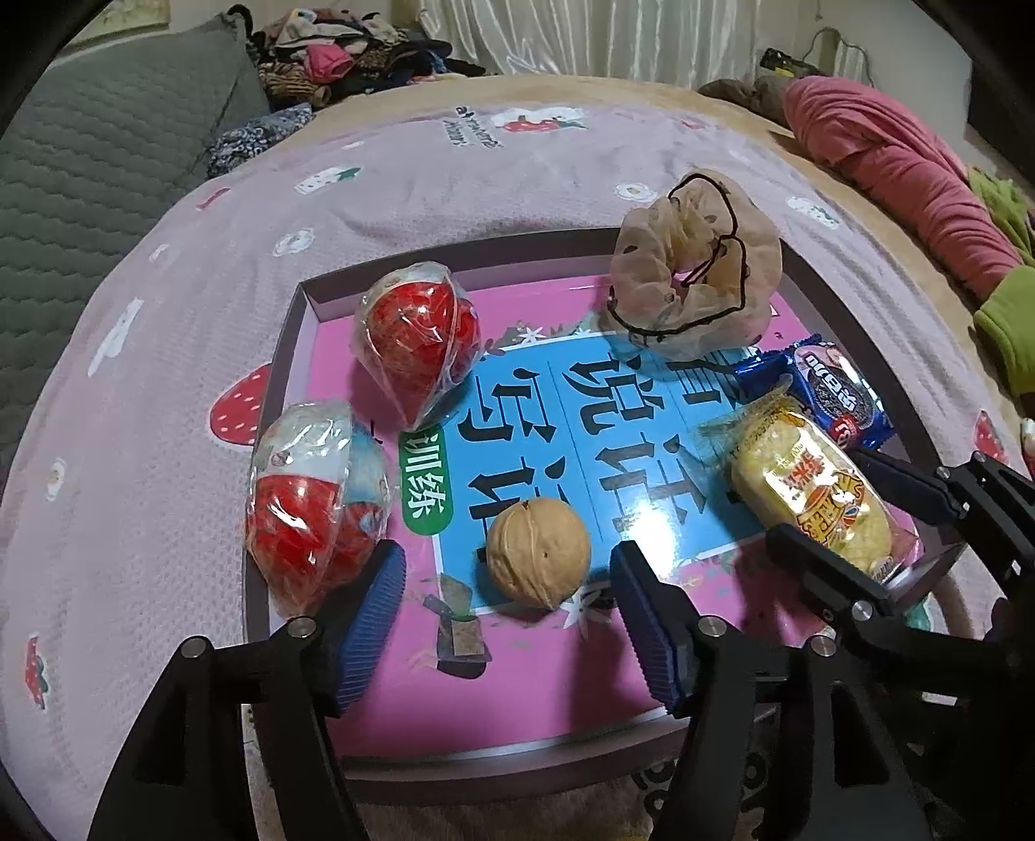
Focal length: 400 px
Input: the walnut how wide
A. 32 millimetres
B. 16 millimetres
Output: A
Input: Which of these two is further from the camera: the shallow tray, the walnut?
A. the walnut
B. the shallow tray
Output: B
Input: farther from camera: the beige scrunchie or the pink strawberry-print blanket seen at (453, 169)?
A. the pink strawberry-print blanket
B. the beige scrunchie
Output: A
